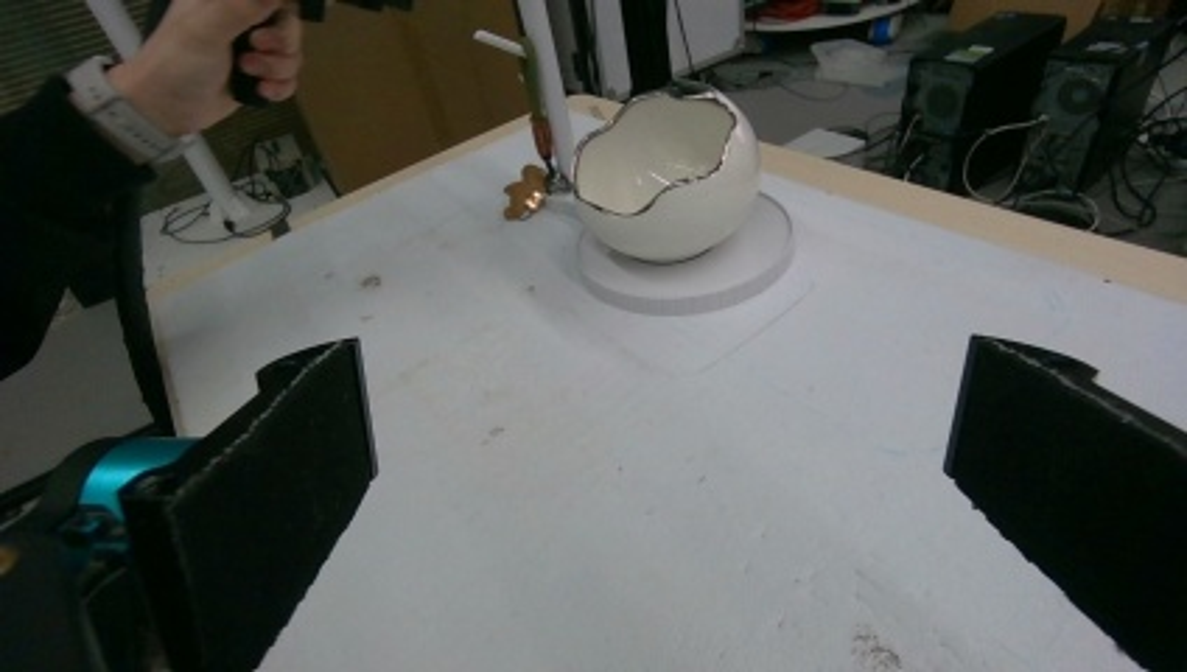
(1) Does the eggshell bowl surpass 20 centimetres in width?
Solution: No
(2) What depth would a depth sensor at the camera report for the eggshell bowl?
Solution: 47.2 centimetres
